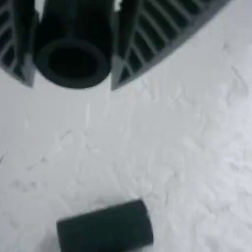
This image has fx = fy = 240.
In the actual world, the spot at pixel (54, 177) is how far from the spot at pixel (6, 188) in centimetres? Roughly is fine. The 3D distance between the spot at pixel (54, 177) and the spot at pixel (6, 188) comes to 5 centimeters.
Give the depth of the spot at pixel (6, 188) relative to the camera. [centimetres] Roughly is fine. Relative to the camera, the spot at pixel (6, 188) sits at a depth of 24 centimeters.
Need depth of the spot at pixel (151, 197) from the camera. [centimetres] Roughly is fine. Along the camera's viewing axis, the spot at pixel (151, 197) is 24 centimeters out.
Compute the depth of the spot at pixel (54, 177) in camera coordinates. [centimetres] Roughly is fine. From the lens, the spot at pixel (54, 177) is about 24 centimeters away.
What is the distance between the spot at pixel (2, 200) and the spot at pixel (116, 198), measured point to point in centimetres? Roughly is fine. The spot at pixel (2, 200) and the spot at pixel (116, 198) sit about 12 centimeters from each other.
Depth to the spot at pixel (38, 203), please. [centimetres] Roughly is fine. The spot at pixel (38, 203) appears at a camera distance of 25 centimeters.
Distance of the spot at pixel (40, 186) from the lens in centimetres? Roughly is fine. The photo places the spot at pixel (40, 186) at a depth of 24 centimeters.
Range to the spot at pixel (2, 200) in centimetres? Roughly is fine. The spot at pixel (2, 200) has a depth from the camera of 25 centimeters.
